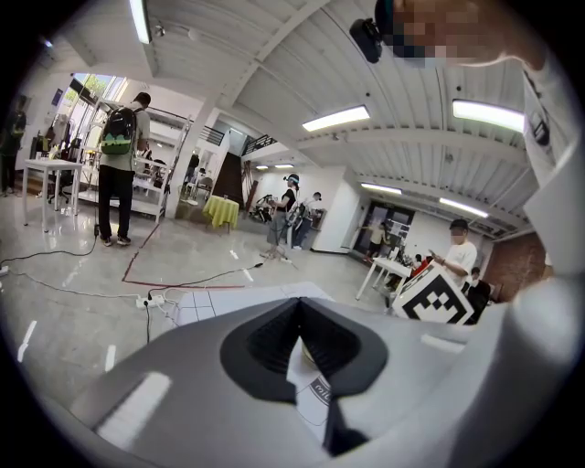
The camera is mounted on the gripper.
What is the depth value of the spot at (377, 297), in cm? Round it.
236 centimetres
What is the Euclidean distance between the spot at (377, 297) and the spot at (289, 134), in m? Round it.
4.32 metres
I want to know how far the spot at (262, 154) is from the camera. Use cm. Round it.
478 centimetres
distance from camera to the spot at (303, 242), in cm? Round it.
392 centimetres
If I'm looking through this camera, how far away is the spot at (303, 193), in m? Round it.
4.50 metres
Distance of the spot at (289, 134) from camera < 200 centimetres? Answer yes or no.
no
